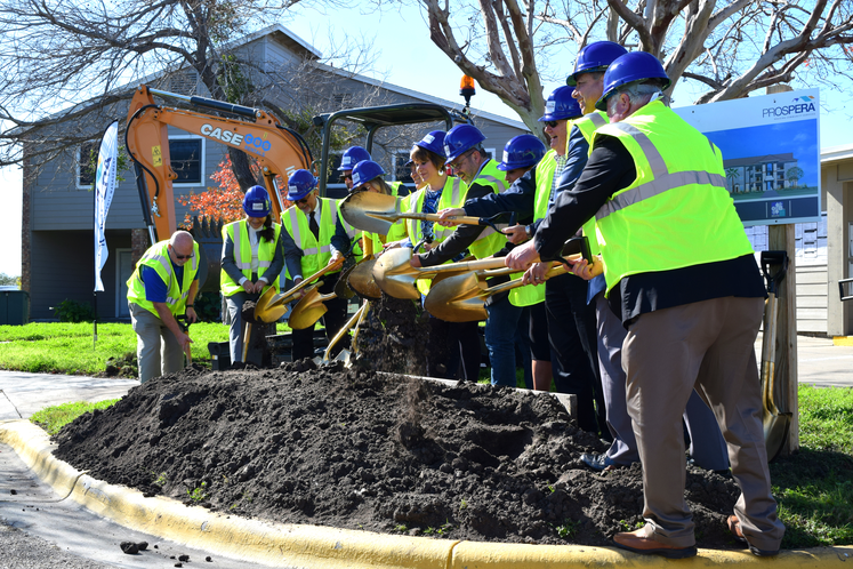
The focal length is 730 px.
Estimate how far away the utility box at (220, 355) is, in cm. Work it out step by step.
Endpoints: (219, 341), (219, 370)
Actual size ~ 29.7 cm
Size in the image = 370 - 341 = 29 px
Distance from the camera = focal length * actual size / size in the image = 730 * 29.7 / 29 = 747.6 cm
